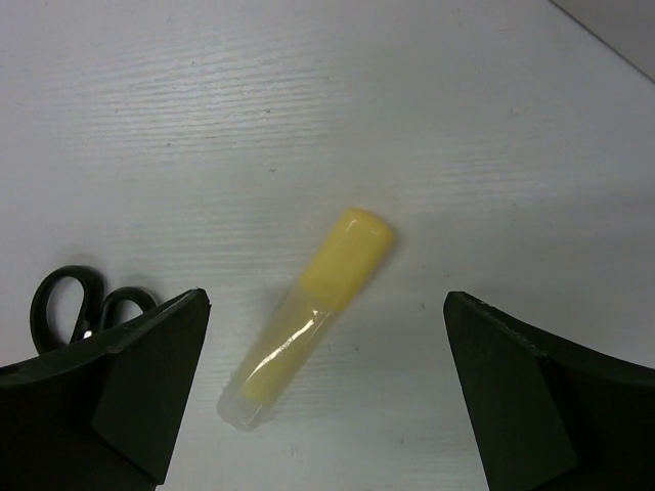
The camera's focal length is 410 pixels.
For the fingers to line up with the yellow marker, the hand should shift 0.3 in left.
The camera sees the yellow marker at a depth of 6.8 in.
